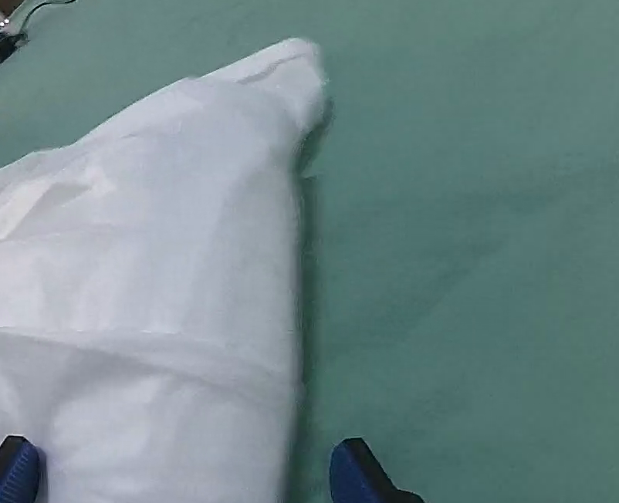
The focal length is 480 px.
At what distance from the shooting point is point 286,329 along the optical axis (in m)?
0.13

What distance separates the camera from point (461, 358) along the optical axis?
132 mm

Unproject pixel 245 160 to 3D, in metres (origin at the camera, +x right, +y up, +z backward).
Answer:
(-0.020, 0.030, -0.155)

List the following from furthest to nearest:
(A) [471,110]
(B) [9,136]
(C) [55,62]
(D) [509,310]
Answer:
(C) [55,62] → (B) [9,136] → (A) [471,110] → (D) [509,310]

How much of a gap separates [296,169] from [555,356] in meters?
0.12

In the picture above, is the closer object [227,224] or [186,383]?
[186,383]

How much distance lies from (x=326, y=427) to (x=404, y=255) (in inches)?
2.41

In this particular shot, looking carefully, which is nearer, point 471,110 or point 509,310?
point 509,310

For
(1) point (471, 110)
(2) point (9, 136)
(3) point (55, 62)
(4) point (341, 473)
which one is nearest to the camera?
(4) point (341, 473)

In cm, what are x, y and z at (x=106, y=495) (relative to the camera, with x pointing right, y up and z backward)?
(-4.5, -5.6, -9.2)

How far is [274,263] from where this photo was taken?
0.14m

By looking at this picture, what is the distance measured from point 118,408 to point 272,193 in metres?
0.08

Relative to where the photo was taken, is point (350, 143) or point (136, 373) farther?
point (350, 143)

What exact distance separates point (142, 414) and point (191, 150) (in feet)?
0.29

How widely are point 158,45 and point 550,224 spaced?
0.31 metres

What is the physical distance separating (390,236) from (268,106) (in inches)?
2.66

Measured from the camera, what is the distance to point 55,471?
0.314 ft

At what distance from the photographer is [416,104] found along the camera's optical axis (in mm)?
199

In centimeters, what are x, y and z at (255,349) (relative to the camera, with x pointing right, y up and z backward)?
(-1.4, -2.5, -12.1)

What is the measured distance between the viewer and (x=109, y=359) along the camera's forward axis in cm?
10.8

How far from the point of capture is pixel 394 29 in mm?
239

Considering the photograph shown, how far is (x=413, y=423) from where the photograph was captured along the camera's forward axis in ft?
0.41

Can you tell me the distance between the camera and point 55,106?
0.35m
